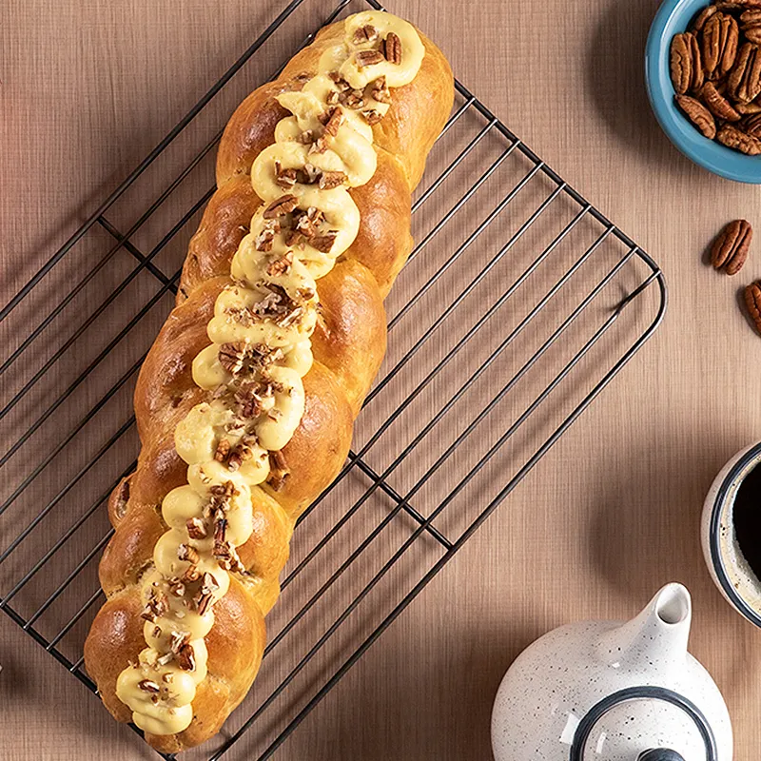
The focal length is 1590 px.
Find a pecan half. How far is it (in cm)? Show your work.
Pixel: (719, 45)
Opposite edges: (714, 78), (724, 13)
Size in pixels = sqrt((724 - 714)**2 + (78 - 13)**2) = 66 px
Physical size ~ 3.4 cm
Distance = focal length * physical size / size in pixels = 1590 * 3.4 / 66 = 81.9 cm
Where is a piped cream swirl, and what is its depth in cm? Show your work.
Pixel: (259, 354)
Opposite edges: (139, 725), (373, 11)
Size in pixels = sqrt((373 - 139)**2 + (725 - 11)**2) = 751 px
Physical size ~ 33.2 cm
Distance = focal length * physical size / size in pixels = 1590 * 33.2 / 751 = 70.3 cm
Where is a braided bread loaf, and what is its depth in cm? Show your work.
Pixel: (262, 371)
Opposite edges: (142, 725), (381, 17)
Size in pixels = sqrt((381 - 142)**2 + (725 - 17)**2) = 747 px
Physical size ~ 33.6 cm
Distance = focal length * physical size / size in pixels = 1590 * 33.6 / 747 = 71.5 cm
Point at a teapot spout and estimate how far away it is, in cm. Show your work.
Pixel: (653, 634)
Opposite edges: (612, 665), (692, 602)
Size in pixels = sqrt((692 - 612)**2 + (665 - 602)**2) = 102 px
Physical size ~ 4.5 cm
Distance = focal length * physical size / size in pixels = 1590 * 4.5 / 102 = 70.1 cm
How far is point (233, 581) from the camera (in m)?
0.710
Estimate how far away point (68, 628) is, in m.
0.782
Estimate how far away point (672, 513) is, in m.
0.832
